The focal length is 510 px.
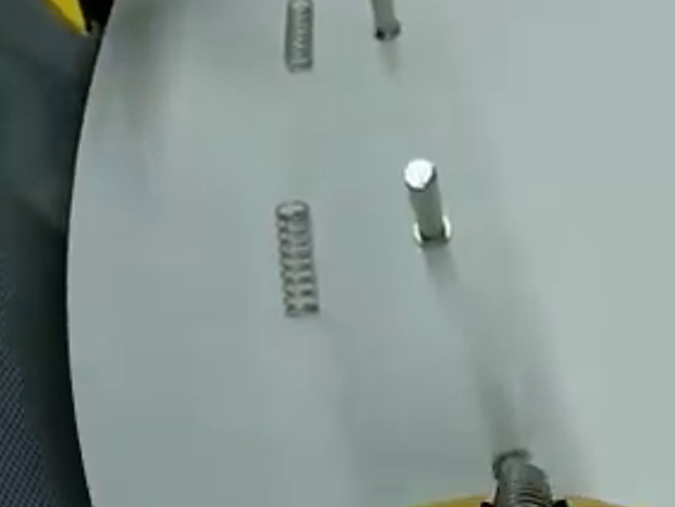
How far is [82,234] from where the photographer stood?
288mm

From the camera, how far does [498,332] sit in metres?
0.208

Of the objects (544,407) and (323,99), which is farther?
(323,99)

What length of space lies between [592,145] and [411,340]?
0.429 ft

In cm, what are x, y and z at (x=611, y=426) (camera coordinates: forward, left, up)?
(18.2, -11.2, -7.4)

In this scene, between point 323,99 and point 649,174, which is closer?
point 649,174

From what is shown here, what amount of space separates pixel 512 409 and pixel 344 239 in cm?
10.9

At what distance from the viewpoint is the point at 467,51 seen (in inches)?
10.26

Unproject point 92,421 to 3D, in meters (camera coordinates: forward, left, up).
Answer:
(0.248, 0.142, -0.086)

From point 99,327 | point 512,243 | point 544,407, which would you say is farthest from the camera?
point 99,327

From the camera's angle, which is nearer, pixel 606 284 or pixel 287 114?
pixel 606 284

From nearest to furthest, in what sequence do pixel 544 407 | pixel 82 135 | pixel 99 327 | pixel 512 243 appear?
pixel 544 407, pixel 512 243, pixel 99 327, pixel 82 135

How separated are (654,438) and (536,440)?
0.053m

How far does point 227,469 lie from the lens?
22.0 cm

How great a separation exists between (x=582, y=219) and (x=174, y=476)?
234 mm

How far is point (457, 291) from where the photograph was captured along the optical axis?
218 millimetres

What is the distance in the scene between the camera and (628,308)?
0.642ft

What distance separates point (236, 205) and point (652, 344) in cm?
21.3

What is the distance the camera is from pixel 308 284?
9.36 inches

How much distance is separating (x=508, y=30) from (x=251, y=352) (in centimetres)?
22.0

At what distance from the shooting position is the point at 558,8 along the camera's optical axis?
0.259 metres

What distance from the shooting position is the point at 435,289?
0.727 feet

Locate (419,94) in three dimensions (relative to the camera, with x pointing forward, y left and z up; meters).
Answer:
(0.257, -0.040, 0.084)
